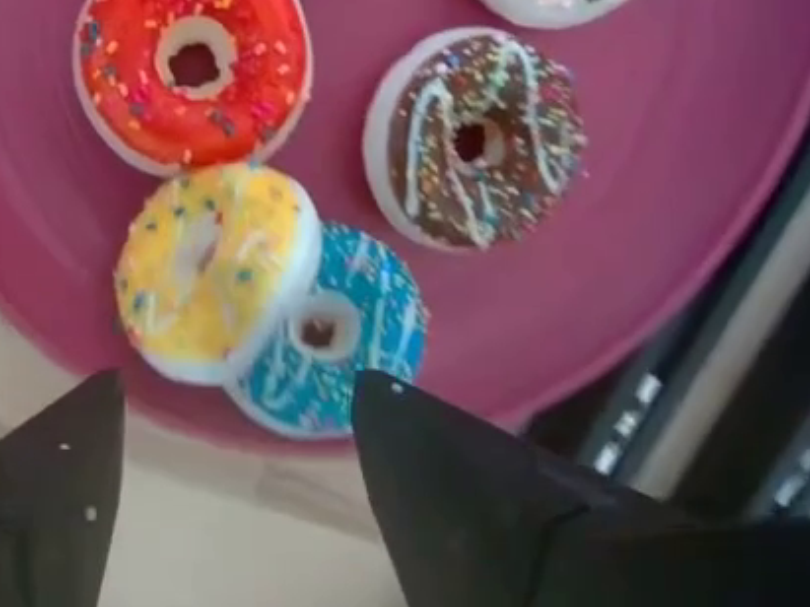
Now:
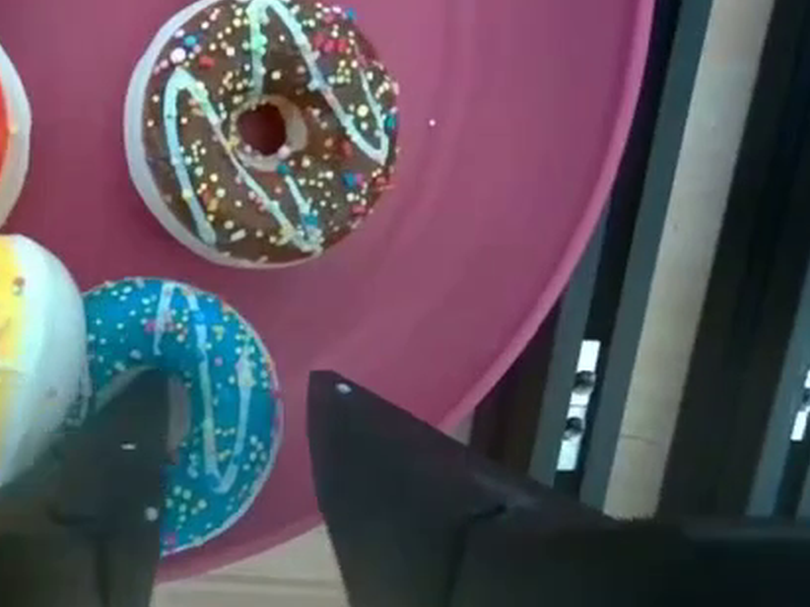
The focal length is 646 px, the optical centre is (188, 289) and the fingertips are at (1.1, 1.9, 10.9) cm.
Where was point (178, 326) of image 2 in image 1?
[370, 268]
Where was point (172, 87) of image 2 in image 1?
[428, 91]
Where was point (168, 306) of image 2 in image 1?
[365, 251]
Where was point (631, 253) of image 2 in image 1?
[708, 321]
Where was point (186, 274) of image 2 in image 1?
[377, 234]
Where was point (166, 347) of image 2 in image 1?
[356, 282]
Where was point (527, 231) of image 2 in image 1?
[640, 278]
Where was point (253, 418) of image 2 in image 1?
[408, 350]
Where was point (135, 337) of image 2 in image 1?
[334, 268]
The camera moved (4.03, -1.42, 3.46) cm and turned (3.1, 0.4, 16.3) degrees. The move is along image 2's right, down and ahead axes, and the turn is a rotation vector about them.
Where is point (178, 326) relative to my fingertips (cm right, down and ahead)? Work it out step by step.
In image 1: (370, 268)
Lens distortion: small
With the camera's turn undone = (370, 268) rotated by (-3.1, -0.4, -16.3) degrees = (357, 253)
Shift in x = 357 − 178 = 179 px
Pixels from centre = 357 − 188 = 169 px
Depth = (focal length × move right − pixels from centre × move ahead) ÷ shift = (646 × 4.03 − 169 × 3.46) ÷ 179 = (2603.38 − 584.74) ÷ 179 = 2018.64 ÷ 179 = 11.3 cm
Right of the camera = (x − centre x) × depth ÷ focal length = (178 − 188) × 11.3 ÷ 646 = -0.2 cm
Down from the camera = (y − centre y) × depth ÷ focal length = (326 − 289) × 11.3 ÷ 646 = 0.6 cm
From the fingertips = (right, down, depth) − fingertips = (-0.2, 0.6, 11.3) − (1.1, 1.9, 10.9) = (-1.3, -1.3, 0.4) cm
Between the fingers? maybe
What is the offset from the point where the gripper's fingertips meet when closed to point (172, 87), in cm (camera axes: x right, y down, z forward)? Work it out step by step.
In image 1: (428, 91)
Lens distortion: small
With the camera's turn undone = (428, 91) rotated by (-3.1, -0.4, -16.3) degrees = (360, 71)
Shift in x = 360 − 172 = 188 px
Pixels from centre = 360 − 188 = 172 px
Depth = (focal length × move right − pixels from centre × move ahead) ÷ shift = (646 × 4.03 − 172 × 3.46) ÷ 188 = (2603.38 − 595.12) ÷ 188 = 2008.26 ÷ 188 = 10.7 cm
Right of the camera = (x − centre x) × depth ÷ focal length = (172 − 188) × 10.7 ÷ 646 = -0.3 cm
Down from the camera = (y − centre y) × depth ÷ focal length = (87 − 289) × 10.7 ÷ 646 = -3.3 cm
From the fingertips = (right, down, depth) − fingertips = (-0.3, -3.3, 10.7) − (1.1, 1.9, 10.9) = (-1.4, -5.2, -0.2) cm
Between the fingers? no
